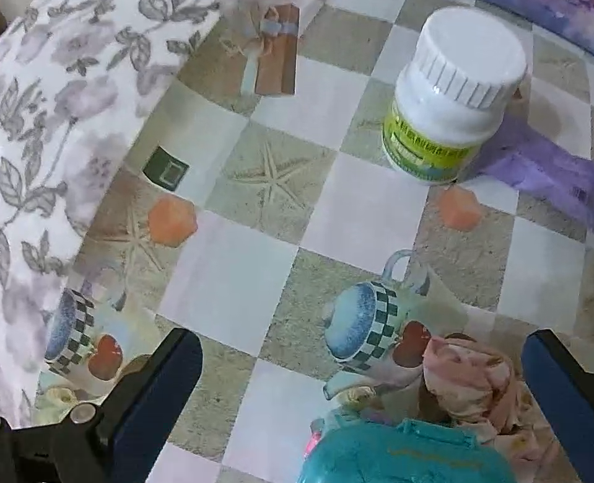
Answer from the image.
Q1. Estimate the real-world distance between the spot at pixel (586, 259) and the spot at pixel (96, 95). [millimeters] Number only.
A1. 391

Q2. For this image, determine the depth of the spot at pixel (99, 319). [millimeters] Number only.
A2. 200

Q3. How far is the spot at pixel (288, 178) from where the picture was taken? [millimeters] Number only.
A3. 231

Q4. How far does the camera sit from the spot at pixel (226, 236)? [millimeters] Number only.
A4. 220

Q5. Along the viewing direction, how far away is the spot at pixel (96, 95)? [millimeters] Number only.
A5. 262

